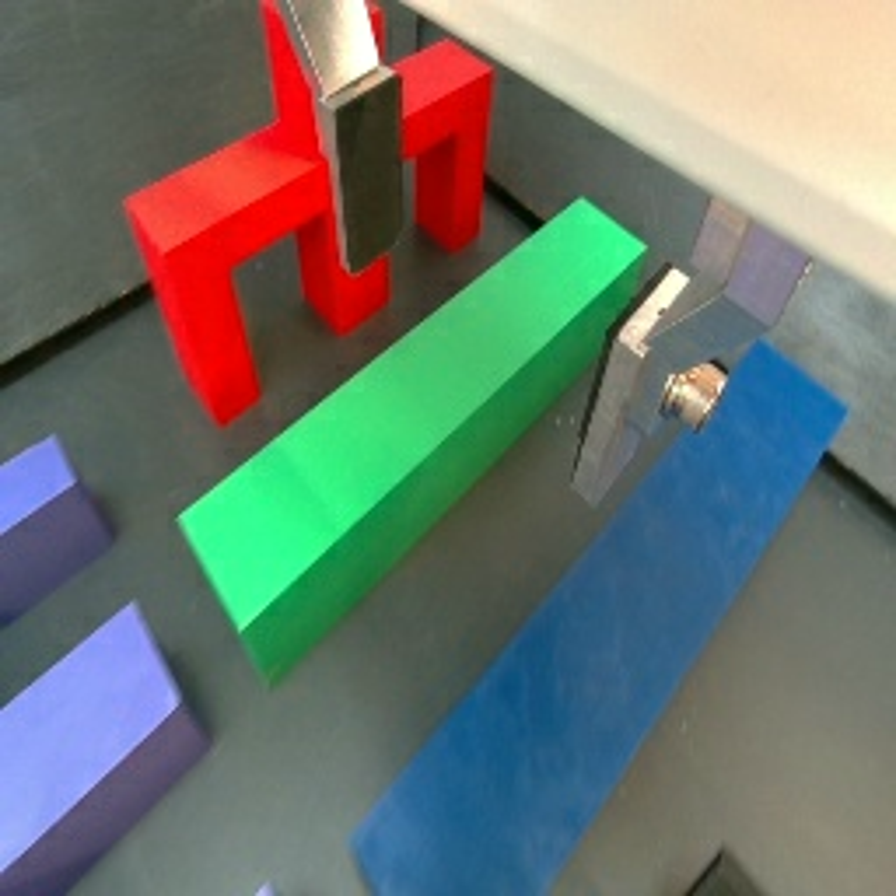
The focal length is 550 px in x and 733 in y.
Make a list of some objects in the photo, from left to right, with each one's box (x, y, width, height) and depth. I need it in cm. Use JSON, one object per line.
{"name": "purple block", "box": [0, 606, 206, 290], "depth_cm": 14.2}
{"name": "purple block", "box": [0, 438, 112, 188], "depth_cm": 18.0}
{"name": "red block", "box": [126, 0, 368, 424], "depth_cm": 18.4}
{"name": "green rectangular block", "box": [178, 200, 466, 482], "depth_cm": 16.6}
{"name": "blue rectangular block", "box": [354, 346, 490, 550], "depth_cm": 13.5}

